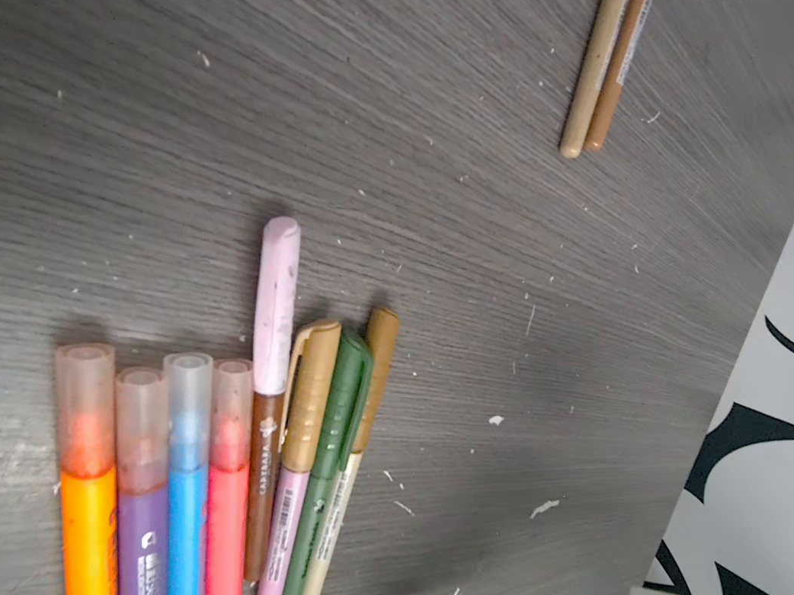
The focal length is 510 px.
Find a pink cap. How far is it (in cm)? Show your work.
Pixel: (281, 234)
Edges: (268, 395), (282, 216)
Size in pixels = sqrt((282 - 268)^2 + (395 - 216)^2) = 180 px
True size: about 5.9 cm
Distance = focal length * true size / size in pixels = 510 * 5.9 / 180 = 16.7 cm
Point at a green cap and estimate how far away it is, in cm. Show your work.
Pixel: (352, 360)
Edges: (331, 475), (360, 338)
Size in pixels = sqrt((360 - 331)^2 + (475 - 338)^2) = 140 px
True size: about 5.7 cm
Distance = focal length * true size / size in pixels = 510 * 5.7 / 140 = 20.8 cm
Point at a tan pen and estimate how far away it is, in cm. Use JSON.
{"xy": [596, 43], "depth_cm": 24.4}
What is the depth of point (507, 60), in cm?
22.2
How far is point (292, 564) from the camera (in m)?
0.226
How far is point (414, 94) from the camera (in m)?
0.199
